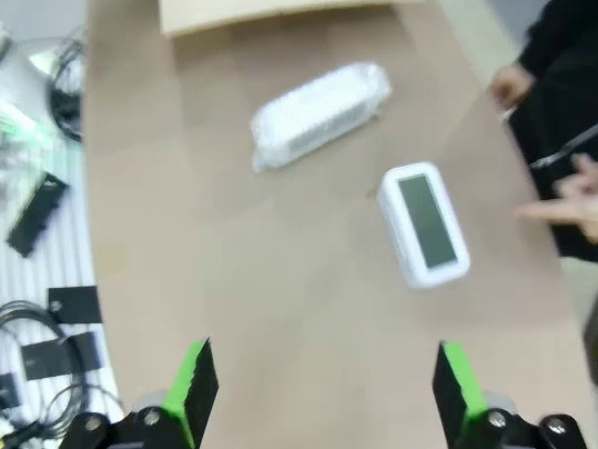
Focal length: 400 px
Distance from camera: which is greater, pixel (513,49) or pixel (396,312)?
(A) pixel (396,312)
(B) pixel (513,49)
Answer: (B) pixel (513,49)
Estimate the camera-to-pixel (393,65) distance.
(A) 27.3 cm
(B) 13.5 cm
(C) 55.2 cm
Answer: (C) 55.2 cm
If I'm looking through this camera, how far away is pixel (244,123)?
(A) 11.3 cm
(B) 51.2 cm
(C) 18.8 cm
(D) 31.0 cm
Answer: (B) 51.2 cm
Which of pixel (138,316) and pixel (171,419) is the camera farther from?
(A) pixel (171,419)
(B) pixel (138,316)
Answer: (B) pixel (138,316)
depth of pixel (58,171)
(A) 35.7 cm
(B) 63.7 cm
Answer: (B) 63.7 cm
